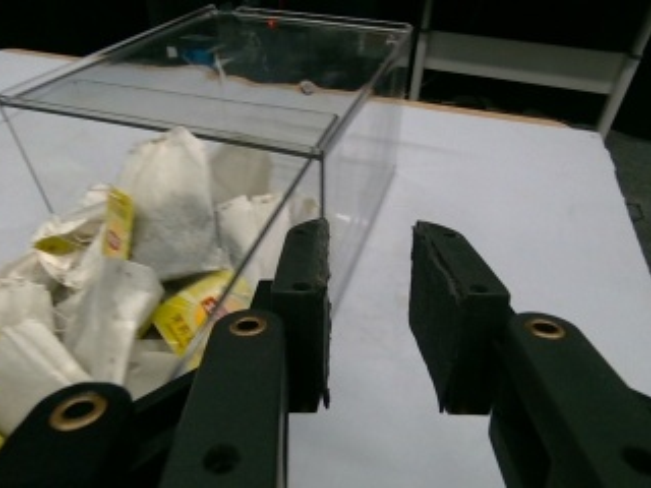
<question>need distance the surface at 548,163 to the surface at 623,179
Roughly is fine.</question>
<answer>It's about 1.4m.</answer>
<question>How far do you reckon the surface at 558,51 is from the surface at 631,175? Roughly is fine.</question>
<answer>They're about 0.5m apart.</answer>
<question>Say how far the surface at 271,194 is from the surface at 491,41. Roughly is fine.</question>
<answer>Somewhere around 1.7m.</answer>
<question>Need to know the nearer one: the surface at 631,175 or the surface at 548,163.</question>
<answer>the surface at 548,163</answer>
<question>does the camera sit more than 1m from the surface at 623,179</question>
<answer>Yep.</answer>
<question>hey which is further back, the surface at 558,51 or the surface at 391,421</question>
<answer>The surface at 558,51 is deeper.</answer>
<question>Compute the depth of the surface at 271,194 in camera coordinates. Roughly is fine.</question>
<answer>Depth: 0.2m.</answer>
